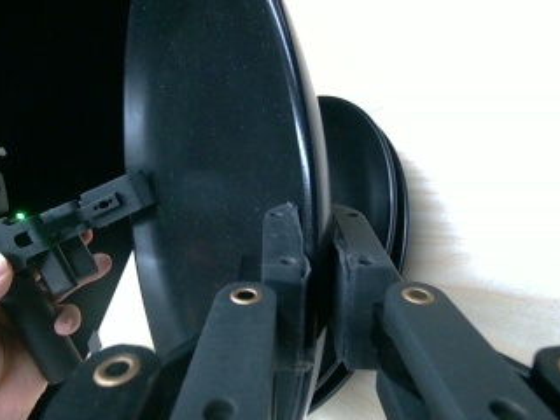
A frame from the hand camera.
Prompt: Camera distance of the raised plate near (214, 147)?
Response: About 19.1 cm from the camera.

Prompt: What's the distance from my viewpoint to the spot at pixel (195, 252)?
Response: Roughly 21.9 cm.

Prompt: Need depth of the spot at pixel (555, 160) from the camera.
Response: I'd estimate 16.8 cm.

